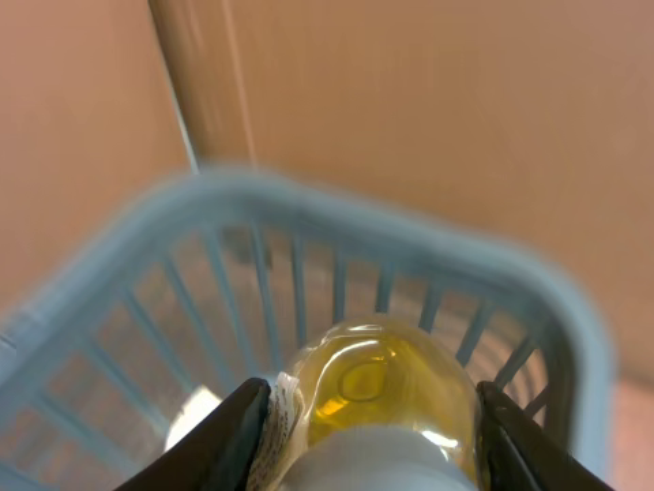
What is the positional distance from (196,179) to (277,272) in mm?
95

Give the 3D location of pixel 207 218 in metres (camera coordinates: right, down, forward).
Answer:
(-0.088, -0.020, 0.339)

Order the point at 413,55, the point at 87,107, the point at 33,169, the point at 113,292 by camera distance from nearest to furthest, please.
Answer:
the point at 113,292, the point at 413,55, the point at 33,169, the point at 87,107

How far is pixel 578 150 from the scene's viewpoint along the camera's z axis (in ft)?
1.13

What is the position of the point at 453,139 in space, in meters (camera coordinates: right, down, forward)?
(0.114, -0.095, 0.390)

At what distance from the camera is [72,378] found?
291 millimetres

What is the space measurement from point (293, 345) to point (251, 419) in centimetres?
35.5

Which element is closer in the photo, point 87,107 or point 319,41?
point 319,41

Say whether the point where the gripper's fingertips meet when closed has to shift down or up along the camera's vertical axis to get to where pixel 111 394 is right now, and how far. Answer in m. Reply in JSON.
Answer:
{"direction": "down", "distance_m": 0.069}

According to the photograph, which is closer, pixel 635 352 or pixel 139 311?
pixel 139 311

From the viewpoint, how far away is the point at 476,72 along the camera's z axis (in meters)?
0.34

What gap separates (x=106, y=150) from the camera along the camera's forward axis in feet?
1.56

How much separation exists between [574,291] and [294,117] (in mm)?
315

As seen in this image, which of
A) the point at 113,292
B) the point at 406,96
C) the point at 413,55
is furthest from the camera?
the point at 406,96

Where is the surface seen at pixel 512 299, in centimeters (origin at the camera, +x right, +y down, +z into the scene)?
(11.6, 3.4, 26.7)

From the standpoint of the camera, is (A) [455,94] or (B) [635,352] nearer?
(A) [455,94]

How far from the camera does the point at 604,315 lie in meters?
0.45

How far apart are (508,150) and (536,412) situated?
0.728 ft

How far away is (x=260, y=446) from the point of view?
89 mm

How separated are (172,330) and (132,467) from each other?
0.11 m

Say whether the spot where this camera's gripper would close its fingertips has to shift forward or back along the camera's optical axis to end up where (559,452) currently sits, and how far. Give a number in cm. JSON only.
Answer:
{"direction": "back", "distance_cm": 3.3}

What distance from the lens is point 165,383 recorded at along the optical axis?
36.1 cm

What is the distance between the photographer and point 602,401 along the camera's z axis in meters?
0.20

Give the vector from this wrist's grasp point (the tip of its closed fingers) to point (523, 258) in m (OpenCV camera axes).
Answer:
(0.117, -0.026, 0.174)

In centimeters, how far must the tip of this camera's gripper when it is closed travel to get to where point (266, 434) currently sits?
2.1

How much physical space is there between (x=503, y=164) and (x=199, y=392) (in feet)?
1.11

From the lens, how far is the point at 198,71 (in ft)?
1.56
